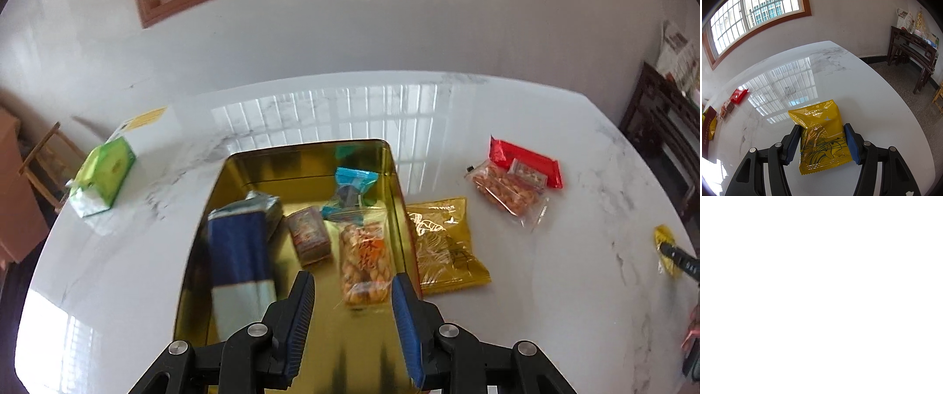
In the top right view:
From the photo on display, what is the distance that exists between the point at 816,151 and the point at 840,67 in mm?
208

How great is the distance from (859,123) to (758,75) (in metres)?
0.36

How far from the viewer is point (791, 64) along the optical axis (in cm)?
28.0

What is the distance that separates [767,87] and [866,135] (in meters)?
0.25

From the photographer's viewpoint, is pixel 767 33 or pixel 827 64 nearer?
pixel 827 64

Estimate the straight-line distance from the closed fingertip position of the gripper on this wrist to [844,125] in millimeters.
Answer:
35

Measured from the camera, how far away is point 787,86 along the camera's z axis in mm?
205

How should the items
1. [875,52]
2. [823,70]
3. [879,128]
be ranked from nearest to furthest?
[879,128] < [823,70] < [875,52]

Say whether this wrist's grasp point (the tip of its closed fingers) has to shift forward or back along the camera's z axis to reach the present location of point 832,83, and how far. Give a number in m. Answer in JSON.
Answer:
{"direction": "forward", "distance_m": 0.061}

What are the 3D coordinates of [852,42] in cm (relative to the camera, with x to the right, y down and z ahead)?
(41.8, -83.5, 104.0)

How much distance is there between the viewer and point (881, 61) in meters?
1.43

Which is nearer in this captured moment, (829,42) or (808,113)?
(808,113)

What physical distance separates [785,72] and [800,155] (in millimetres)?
236

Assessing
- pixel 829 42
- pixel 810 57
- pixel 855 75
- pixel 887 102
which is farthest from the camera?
pixel 829 42

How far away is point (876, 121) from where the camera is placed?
124 millimetres

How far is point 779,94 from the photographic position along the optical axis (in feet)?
0.62

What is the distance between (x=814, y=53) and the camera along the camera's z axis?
31.5cm

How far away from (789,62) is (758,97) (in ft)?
0.56

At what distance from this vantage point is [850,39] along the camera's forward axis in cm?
100.9

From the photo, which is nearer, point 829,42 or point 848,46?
point 829,42

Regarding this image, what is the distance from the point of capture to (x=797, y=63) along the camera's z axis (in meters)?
0.28

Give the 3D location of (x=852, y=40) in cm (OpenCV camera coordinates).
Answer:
(42.9, -85.7, 102.0)

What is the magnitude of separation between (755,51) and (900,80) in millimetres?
2081

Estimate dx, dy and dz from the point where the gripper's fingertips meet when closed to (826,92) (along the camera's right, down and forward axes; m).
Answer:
(0.008, -0.055, 0.046)

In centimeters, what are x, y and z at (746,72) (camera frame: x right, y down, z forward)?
(-41.6, -16.3, 36.4)

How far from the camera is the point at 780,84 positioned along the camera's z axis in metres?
0.21

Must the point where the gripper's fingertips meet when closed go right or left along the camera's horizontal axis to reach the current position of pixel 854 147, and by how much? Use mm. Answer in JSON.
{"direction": "right", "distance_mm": 29}
